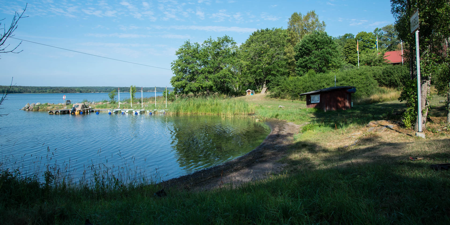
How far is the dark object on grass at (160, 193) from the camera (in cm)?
595.7
